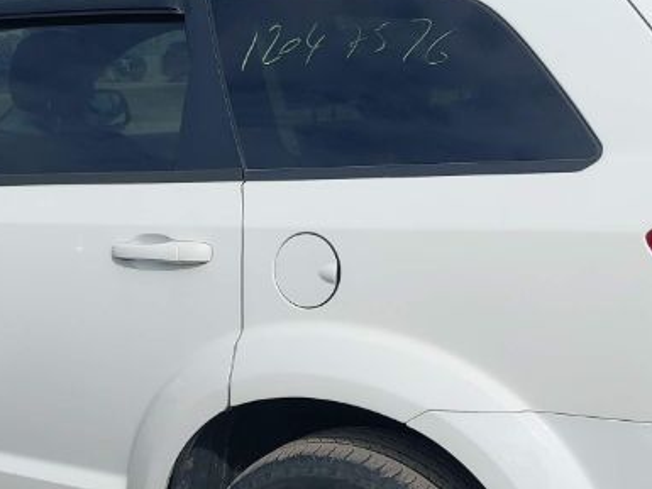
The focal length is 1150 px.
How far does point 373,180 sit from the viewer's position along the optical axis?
8.01ft

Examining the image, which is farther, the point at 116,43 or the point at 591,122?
the point at 116,43

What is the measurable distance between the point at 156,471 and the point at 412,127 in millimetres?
1014

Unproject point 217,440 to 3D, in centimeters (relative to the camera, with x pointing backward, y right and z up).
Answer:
(-273, -26, -47)

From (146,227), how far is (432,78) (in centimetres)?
73

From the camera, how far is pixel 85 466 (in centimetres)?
288

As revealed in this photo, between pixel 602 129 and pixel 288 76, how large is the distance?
2.40 feet

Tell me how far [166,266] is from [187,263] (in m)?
0.07

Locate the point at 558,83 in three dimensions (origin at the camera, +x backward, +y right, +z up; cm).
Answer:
(-232, 45, 31)

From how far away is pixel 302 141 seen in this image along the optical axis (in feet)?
8.43

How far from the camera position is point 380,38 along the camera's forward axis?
2.54 m

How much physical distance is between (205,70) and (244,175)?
31cm

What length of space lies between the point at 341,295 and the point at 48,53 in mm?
1163

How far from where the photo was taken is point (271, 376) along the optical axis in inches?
97.5

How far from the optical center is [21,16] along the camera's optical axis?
3044mm

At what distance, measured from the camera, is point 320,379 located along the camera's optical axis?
7.93 feet

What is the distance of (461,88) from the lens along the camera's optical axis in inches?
95.6

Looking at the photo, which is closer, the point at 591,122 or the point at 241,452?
the point at 591,122

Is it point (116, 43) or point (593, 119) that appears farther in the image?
point (116, 43)

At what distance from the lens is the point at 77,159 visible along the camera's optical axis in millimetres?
2881

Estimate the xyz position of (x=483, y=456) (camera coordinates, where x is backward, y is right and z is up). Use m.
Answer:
(-2.26, 0.31, -0.41)
